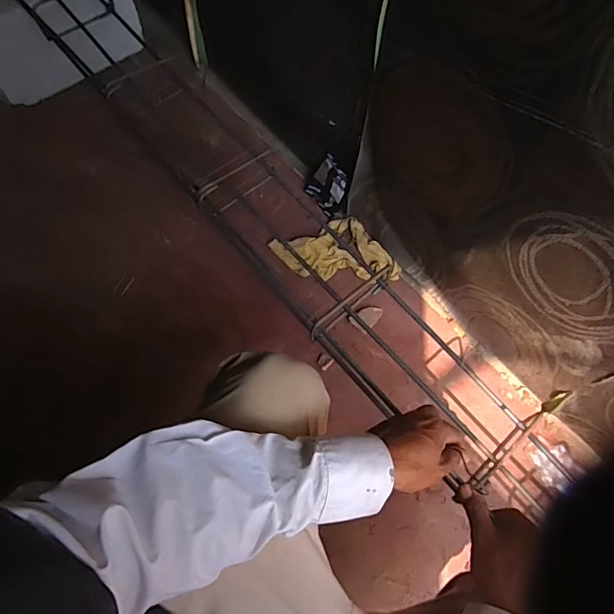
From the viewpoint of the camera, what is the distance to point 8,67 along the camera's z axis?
3.318 ft

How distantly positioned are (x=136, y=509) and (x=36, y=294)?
2.041 ft

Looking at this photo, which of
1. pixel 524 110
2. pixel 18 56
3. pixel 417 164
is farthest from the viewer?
pixel 18 56

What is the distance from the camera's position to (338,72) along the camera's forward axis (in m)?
0.75

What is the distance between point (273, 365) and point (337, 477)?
0.456 ft

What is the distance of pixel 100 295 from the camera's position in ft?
2.96

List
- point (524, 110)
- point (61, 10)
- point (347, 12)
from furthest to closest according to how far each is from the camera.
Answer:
point (61, 10)
point (347, 12)
point (524, 110)

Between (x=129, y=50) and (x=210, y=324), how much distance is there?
650mm

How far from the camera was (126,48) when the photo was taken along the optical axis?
102.3cm

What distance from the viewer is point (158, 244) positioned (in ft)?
3.10

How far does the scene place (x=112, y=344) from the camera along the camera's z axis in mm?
903

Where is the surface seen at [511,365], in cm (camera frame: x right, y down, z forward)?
(37.4, 10.8, 84.0)

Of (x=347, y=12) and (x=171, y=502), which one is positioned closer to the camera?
(x=171, y=502)

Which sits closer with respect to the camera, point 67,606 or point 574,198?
point 67,606

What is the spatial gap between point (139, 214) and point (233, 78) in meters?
0.40

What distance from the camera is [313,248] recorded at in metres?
0.93

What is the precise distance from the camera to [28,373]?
2.733 ft

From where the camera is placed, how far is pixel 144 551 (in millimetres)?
314

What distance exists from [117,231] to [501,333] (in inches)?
29.75

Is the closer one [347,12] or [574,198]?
[574,198]

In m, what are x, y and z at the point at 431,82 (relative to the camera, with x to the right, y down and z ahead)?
(0.160, -0.290, 0.593)

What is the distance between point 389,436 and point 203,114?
81.5 centimetres

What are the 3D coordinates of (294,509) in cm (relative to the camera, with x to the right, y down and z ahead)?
(-1.0, 16.4, 37.2)
